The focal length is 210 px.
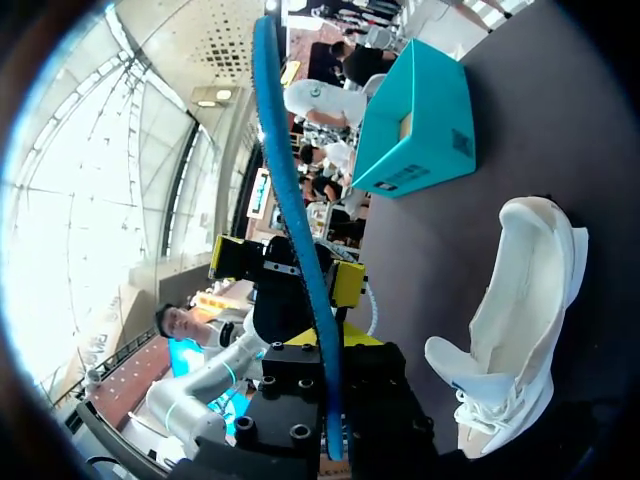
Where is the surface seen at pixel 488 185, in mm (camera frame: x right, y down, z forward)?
(246, -97, 260)

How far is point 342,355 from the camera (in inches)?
3.07

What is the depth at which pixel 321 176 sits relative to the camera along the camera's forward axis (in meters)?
2.995

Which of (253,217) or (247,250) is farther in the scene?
(253,217)

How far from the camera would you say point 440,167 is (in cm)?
32.6

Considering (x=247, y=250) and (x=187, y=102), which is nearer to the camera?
(x=247, y=250)

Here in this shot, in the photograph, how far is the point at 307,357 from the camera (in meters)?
0.072

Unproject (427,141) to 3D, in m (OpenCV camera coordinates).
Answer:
(0.140, -0.157, 0.267)

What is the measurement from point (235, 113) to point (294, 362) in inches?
274.02

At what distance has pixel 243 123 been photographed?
202.44 inches

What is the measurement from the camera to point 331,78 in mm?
4461

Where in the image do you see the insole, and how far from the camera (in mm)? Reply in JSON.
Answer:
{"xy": [297, 230], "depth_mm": 68}

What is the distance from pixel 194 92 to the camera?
145.77 inches

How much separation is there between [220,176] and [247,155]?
130.0cm

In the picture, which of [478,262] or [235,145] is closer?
[478,262]

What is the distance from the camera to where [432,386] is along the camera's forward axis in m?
0.282

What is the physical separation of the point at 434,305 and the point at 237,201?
7404 mm

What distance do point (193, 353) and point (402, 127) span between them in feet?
5.538
